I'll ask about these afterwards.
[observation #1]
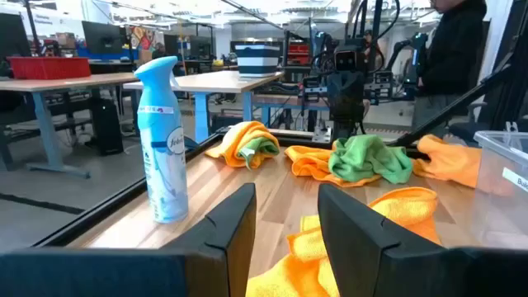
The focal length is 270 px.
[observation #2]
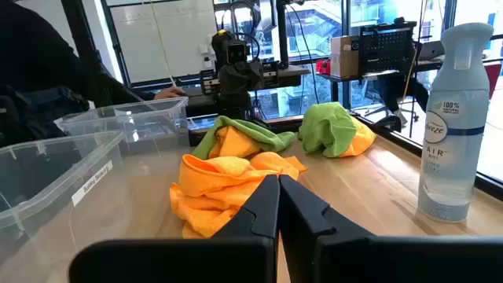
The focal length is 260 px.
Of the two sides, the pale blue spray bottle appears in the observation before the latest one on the left.
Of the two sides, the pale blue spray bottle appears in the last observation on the right.
